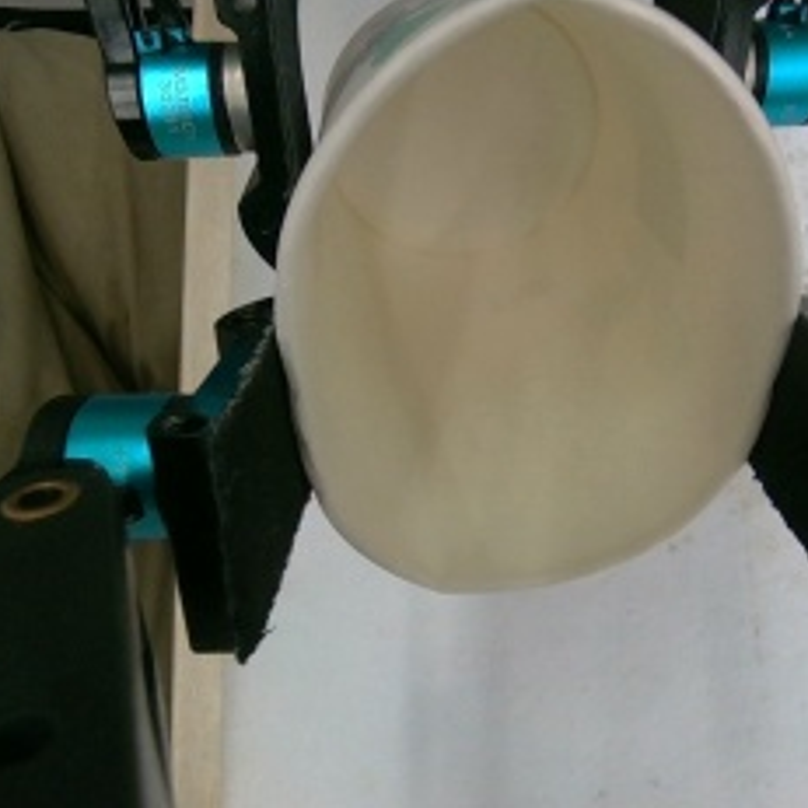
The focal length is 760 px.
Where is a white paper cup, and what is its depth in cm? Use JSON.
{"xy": [536, 260], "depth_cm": 14.3}
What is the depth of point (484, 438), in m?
0.119
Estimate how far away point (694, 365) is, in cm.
10.6
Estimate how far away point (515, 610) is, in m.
0.203
